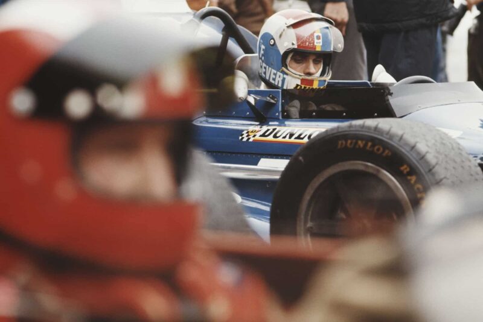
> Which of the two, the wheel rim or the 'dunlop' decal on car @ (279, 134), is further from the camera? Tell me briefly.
the 'dunlop' decal on car
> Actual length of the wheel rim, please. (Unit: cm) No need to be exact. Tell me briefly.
31 centimetres, roughly.
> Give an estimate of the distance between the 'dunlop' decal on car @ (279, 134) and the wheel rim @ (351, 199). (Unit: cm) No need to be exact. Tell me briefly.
Just about 90 centimetres.
